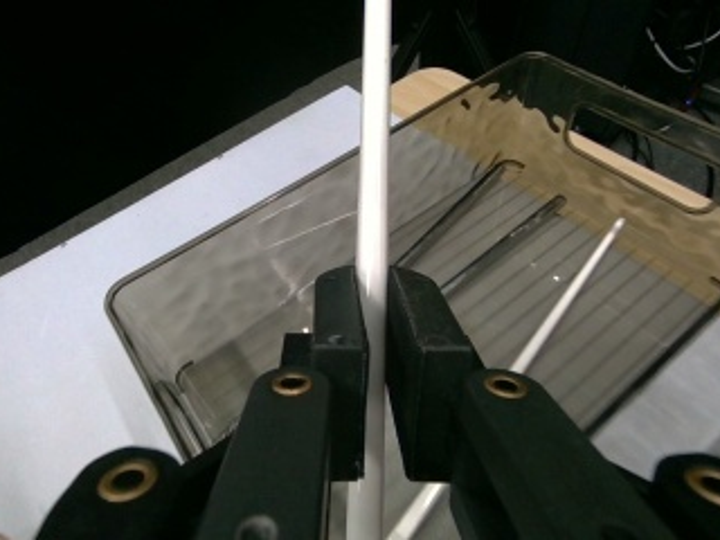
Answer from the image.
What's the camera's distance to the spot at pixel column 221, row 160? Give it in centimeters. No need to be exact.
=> That's 35 cm.
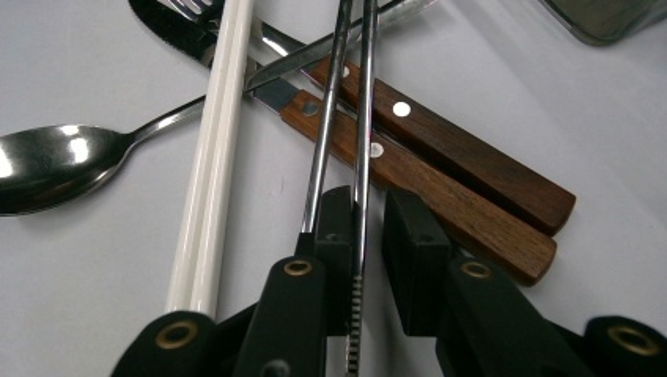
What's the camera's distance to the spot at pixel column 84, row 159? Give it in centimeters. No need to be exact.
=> That's 12 cm.
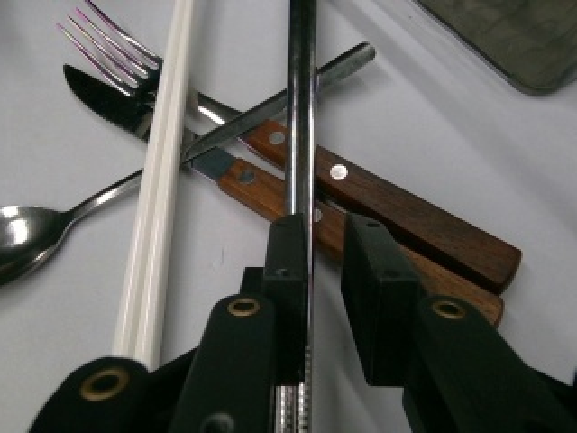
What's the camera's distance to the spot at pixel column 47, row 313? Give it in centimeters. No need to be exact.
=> That's 13 cm.
